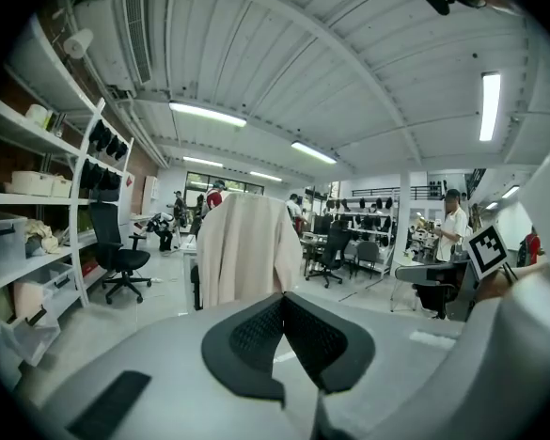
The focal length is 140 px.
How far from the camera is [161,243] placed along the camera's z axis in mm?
3008

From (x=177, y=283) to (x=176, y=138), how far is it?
391.4 cm

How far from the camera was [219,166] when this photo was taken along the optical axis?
4881mm

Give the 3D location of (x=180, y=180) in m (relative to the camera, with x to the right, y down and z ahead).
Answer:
(-3.476, -1.445, 4.624)

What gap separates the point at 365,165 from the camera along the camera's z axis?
3.708m

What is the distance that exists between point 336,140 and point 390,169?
6.055 feet

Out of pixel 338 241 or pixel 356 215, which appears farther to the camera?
pixel 356 215

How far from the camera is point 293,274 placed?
712 millimetres

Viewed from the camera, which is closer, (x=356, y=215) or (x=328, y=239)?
(x=328, y=239)

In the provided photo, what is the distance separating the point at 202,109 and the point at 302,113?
1653 mm

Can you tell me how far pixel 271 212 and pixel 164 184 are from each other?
5.629 m

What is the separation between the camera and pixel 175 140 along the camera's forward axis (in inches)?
135.34

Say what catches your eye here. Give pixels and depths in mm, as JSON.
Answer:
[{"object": "garment", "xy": [245, 246], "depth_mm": 581}]

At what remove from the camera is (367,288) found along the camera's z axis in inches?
86.54

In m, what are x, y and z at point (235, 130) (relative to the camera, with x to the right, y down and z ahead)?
(-0.925, -2.048, 2.901)

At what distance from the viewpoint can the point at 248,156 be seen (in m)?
4.495

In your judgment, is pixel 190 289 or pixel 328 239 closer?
pixel 190 289

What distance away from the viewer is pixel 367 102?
1504 mm
